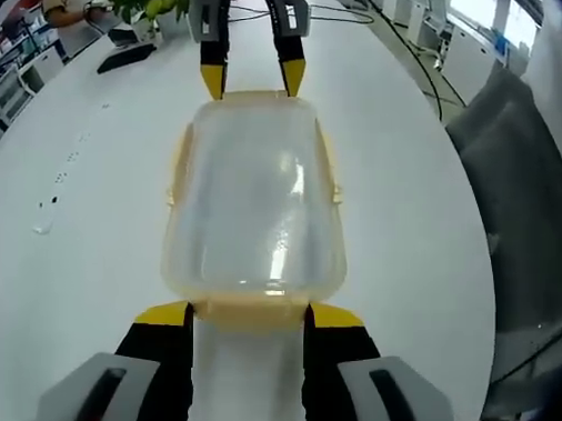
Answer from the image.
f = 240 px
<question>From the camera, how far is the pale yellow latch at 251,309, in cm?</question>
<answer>About 11.4 centimetres.</answer>
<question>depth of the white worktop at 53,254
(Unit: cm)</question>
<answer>About 17.8 centimetres.</answer>
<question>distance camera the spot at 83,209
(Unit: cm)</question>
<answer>About 21.0 centimetres.</answer>
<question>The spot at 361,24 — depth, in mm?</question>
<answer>About 549 millimetres.</answer>
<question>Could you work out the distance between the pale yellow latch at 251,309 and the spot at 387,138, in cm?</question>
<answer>About 26.8 centimetres.</answer>
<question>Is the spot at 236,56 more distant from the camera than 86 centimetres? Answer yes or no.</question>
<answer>No.</answer>
